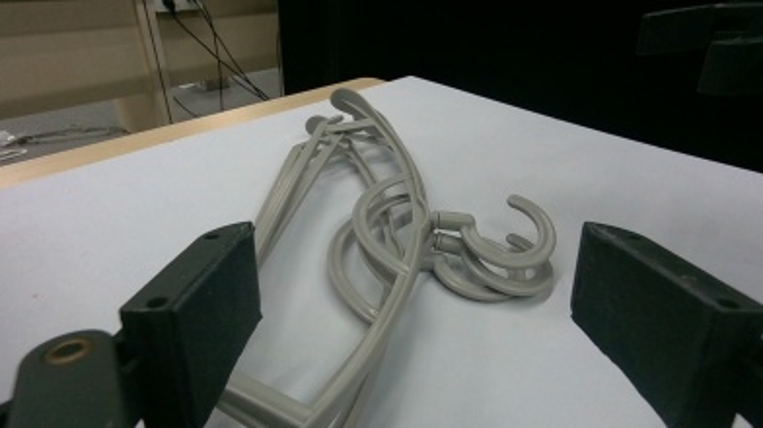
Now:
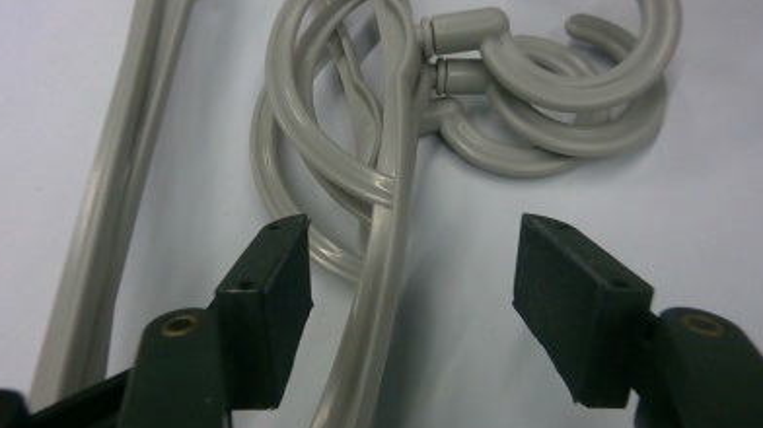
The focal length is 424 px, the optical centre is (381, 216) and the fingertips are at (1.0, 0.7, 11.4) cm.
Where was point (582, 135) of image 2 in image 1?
[510, 282]
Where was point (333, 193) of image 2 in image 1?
[374, 272]
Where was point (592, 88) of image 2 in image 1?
[515, 258]
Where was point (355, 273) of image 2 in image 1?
[374, 317]
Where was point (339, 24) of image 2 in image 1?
[388, 209]
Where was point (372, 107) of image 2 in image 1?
[399, 249]
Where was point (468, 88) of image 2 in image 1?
[451, 249]
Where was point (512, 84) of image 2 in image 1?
[474, 249]
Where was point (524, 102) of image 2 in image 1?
[480, 262]
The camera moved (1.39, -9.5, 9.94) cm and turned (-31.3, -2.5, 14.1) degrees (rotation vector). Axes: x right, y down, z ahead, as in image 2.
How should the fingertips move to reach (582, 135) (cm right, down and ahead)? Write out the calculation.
Match in image 1: (510, 282)
Lens distortion: small
Without the rotation = (510, 282) rotated by (31.3, 2.5, -14.1) degrees = (526, 1)
Disparity in y = 1 - 135 = -134 px
Pixels from centre = 1 - 216 = -215 px
Depth = (focal length * move down - pixels from centre * move ahead) / disparity = (424 * (-9.5) - (-215) * 9.94) / (-134) = (-4028 - (-2137.1)) / (-134) = -1890.9 / (-134) = 14.1 cm
Right of the camera = (x - centre x) * depth / focal length = (582 - 381) * 14.1 / 424 = 6.7 cm
Down from the camera = (y - centre y) * depth / focal length = (135 - 216) * 14.1 / 424 = -2.7 cm
Offset = (right, down, depth) - fingertips = (6.7, -2.7, 14.1) - (1.0, 0.7, 11.4) = (5.7, -3.4, 2.7) cm
Between the fingers? no
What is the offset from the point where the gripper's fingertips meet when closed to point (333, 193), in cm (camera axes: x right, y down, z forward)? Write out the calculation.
Match in image 1: (374, 272)
Lens distortion: small
Without the rotation = (374, 272) rotated by (31.3, 2.5, -14.1) degrees = (377, 29)
Disparity in y = 29 - 193 = -164 px
Pixels from centre = 29 - 216 = -187 px
Depth = (focal length * move down - pixels from centre * move ahead) / disparity = (424 * (-9.5) - (-187) * 9.94) / (-164) = (-4028 - (-1858.78)) / (-164) = -2169.22 / (-164) = 13.2 cm
Right of the camera = (x - centre x) * depth / focal length = (333 - 381) * 13.2 / 424 = -1.5 cm
Down from the camera = (y - centre y) * depth / focal length = (193 - 216) * 13.2 / 424 = -0.7 cm
Offset = (right, down, depth) - fingertips = (-1.5, -0.7, 13.2) - (1.0, 0.7, 11.4) = (-2.5, -1.4, 1.8) cm
Between the fingers? no
